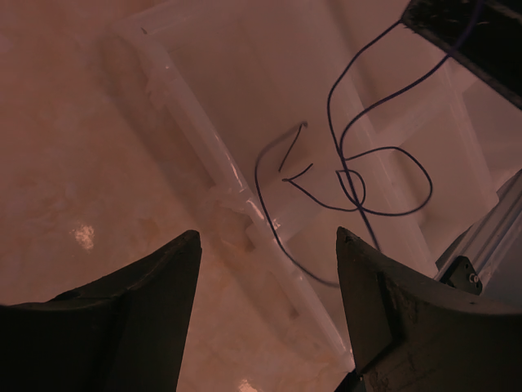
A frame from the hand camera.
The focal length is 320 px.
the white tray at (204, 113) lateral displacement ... left by 4.1 cm
